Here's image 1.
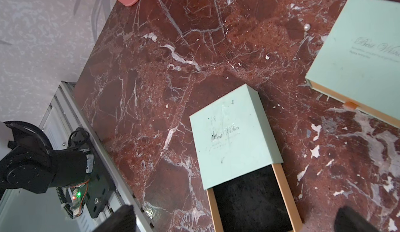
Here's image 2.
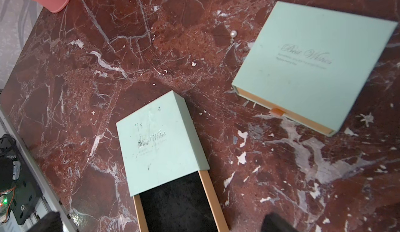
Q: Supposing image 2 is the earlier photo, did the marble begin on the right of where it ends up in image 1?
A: no
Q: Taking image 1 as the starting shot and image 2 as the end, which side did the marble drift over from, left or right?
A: right
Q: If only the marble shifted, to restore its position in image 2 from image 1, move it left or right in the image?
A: left
